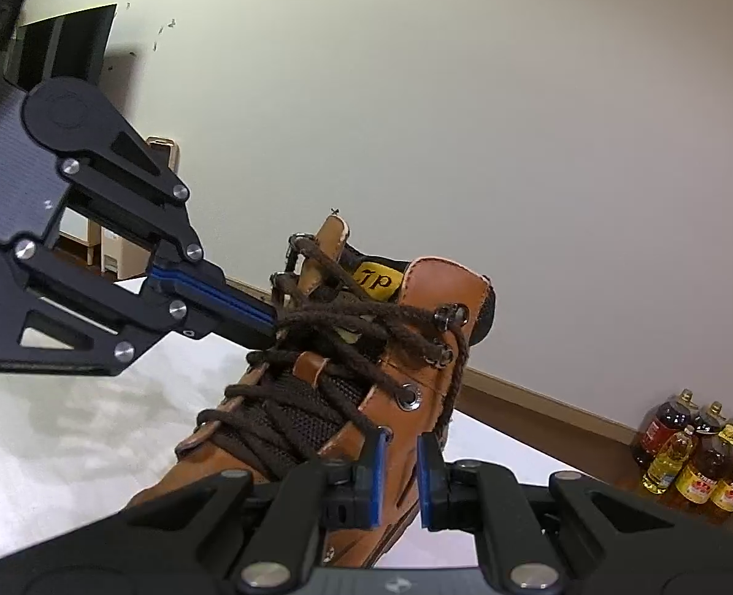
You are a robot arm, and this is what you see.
[request] What is the distance between the camera and the spot at pixel <422, 97>?
[reply] 1.58 meters
[request] Compute the depth of the spot at pixel <587, 132> in camera coordinates.
[reply] 1.43 meters
[request] camera to the spot at pixel <688, 250> distance pls
[reply] 1.40 meters
[request] is the spot at pixel <284, 130> nearer to camera compared to the spot at pixel <700, 288>
[reply] no
[request] Depth estimate for the spot at pixel <379, 227>, please.
[reply] 1.78 meters
[request] Camera distance of the spot at pixel <362, 39>?
[reply] 1.57 meters
